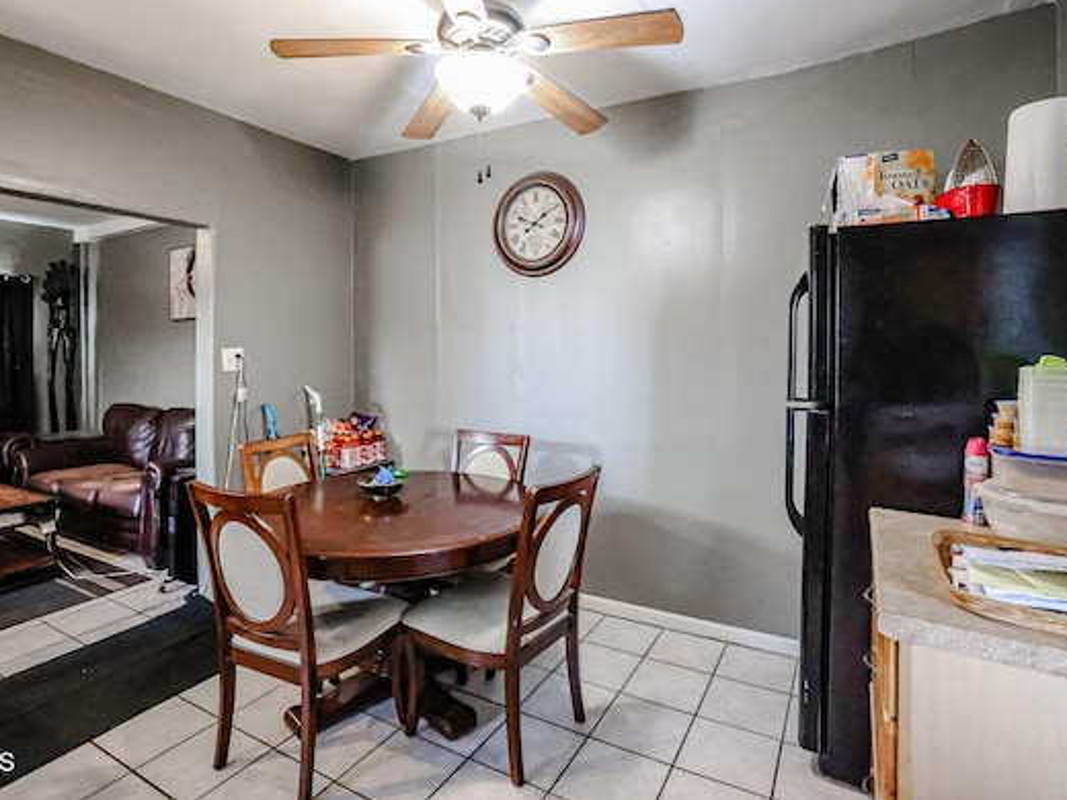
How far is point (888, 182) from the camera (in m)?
1.668
